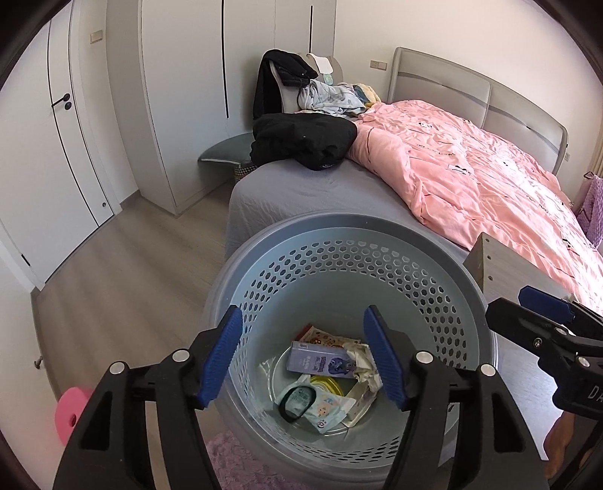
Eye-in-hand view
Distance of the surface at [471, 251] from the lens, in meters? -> 0.317 m
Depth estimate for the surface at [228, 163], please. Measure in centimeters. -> 109.4 cm
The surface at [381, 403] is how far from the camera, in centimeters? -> 31.8 cm
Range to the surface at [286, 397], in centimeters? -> 30.5 cm
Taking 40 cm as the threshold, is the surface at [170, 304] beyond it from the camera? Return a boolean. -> True
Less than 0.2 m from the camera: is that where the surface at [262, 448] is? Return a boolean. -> True
